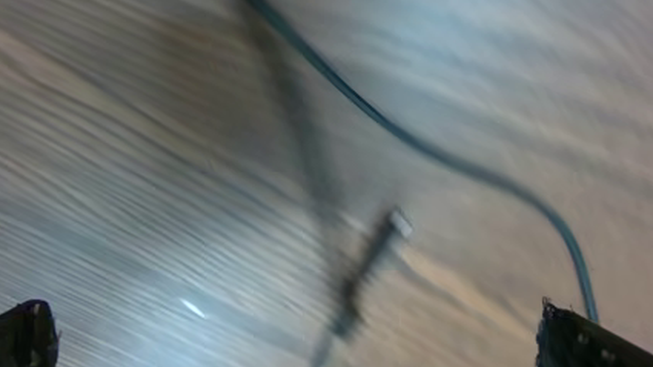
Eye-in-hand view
- From this vantage point, how far off is the spot at pixel (148, 3) in centimetres? Tell me briefly.
- That's 20.2 cm.
- From the camera, how far is the spot at pixel (208, 2) in centimetres? Tell me briefly.
- It's roughly 20.4 cm from the lens.
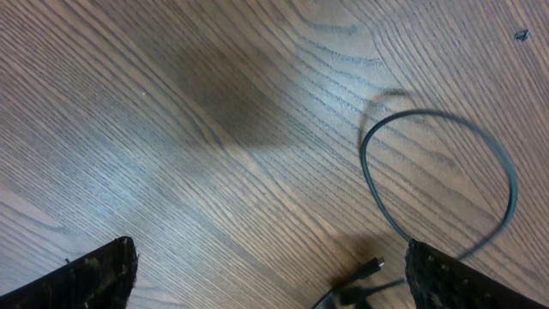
- From this vantage point, how far off is the spot at pixel (334, 94) in centimetres? Tell me briefly.
- That's 21.5 cm.
- From the camera, how far is the spot at pixel (534, 147) in centimetres? Tell me briefly.
- It's roughly 24.2 cm from the lens.
